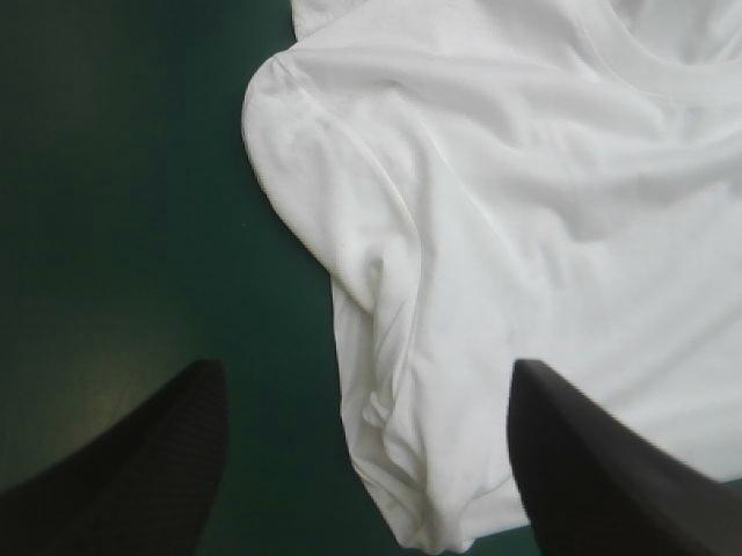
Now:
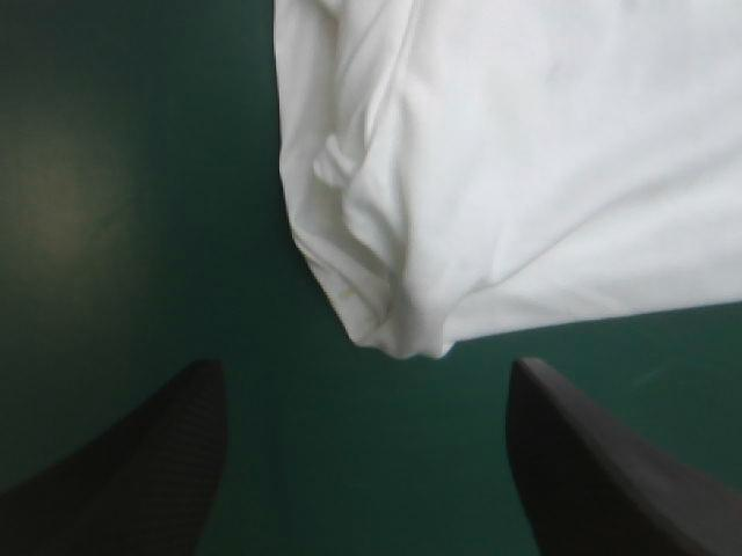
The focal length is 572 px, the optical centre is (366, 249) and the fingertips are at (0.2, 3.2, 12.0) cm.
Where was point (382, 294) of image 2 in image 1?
[417, 505]
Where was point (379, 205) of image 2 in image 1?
[406, 440]
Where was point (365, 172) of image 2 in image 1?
[394, 417]
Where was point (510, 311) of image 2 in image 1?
[509, 511]
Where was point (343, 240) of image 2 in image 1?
[386, 464]
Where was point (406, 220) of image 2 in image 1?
[424, 449]
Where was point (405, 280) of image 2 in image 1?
[428, 492]
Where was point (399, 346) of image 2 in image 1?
[431, 544]
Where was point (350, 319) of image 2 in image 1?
[396, 526]
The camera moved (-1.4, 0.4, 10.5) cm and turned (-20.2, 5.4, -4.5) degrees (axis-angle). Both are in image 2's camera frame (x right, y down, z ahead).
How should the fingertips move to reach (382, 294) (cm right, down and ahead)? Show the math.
Match in image 1: (417, 505)
Lens distortion: small
With the camera's turn undone = (417, 505) rotated by (20.2, -5.4, 4.5) degrees = (350, 289)
Disparity in x = 350 − 382 = -32 px
Pixels from centre = 350 − 366 = -16 px
Depth = (focal length × move right − pixels from centre × move ahead) ÷ disparity = (572 × (-1.4) − (-16) × 10.5) ÷ (-32) = (-800.8 − (-168)) ÷ (-32) = -632.8 ÷ (-32) = 19.8 cm
Right of the camera = (x − centre x) × depth ÷ focal length = (382 − 366) × 19.8 ÷ 572 = 0.6 cm
Down from the camera = (y − centre y) × depth ÷ focal length = (294 − 249) × 19.8 ÷ 572 = 1.6 cm
Offset = (right, down, depth) − fingertips = (0.6, 1.6, 19.8) − (0.2, 3.2, 12.0) = (0.4, -1.6, 7.8) cm
Between the fingers? no
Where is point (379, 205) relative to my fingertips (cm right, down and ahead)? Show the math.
Match in image 1: (406, 440)
Lens distortion: small
With the camera's turn undone = (406, 440) rotated by (20.2, -5.4, 4.5) degrees = (344, 232)
Disparity in x = 344 − 379 = -35 px
Pixels from centre = 344 − 366 = -22 px
Depth = (focal length × move right − pixels from centre × move ahead) ÷ disparity = (572 × (-1.4) − (-22) × 10.5) ÷ (-35) = (-800.8 − (-231)) ÷ (-35) = -569.8 ÷ (-35) = 16.3 cm
Right of the camera = (x − centre x) × depth ÷ focal length = (379 − 366) × 16.3 ÷ 572 = 0.4 cm
Down from the camera = (y − centre y) × depth ÷ focal length = (205 − 249) × 16.3 ÷ 572 = -1.3 cm
Offset = (right, down, depth) − fingertips = (0.4, -1.3, 16.3) − (0.2, 3.2, 12.0) = (0.2, -4.5, 4.3) cm
Between the fingers? no
